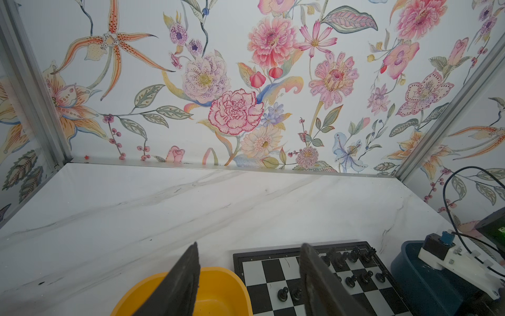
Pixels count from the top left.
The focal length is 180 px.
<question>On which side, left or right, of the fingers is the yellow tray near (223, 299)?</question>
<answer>Left, I think.</answer>
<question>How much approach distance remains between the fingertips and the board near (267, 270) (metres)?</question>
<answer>The board near (267, 270): 0.133 metres.</answer>
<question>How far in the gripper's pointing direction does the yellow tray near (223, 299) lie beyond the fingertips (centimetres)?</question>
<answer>9.0 centimetres forward.</answer>
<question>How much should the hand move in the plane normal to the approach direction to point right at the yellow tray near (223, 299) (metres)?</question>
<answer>It's 0.039 metres left and 0.224 metres down in the gripper's frame.</answer>
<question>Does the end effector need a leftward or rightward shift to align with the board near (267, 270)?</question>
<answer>Right, as far as I can tell.</answer>
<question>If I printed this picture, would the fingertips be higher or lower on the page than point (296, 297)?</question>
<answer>In the picture, the fingertips appear higher than point (296, 297).</answer>
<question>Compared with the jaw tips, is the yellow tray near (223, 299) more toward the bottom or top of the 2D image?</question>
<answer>The yellow tray near (223, 299) is nearer the bottom of the 2D image than the jaw tips.</answer>
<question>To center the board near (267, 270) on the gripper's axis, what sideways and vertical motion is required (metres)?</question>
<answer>To center the board near (267, 270) on the tool axis, the gripper moves 0.033 metres right and 0.228 metres down.</answer>
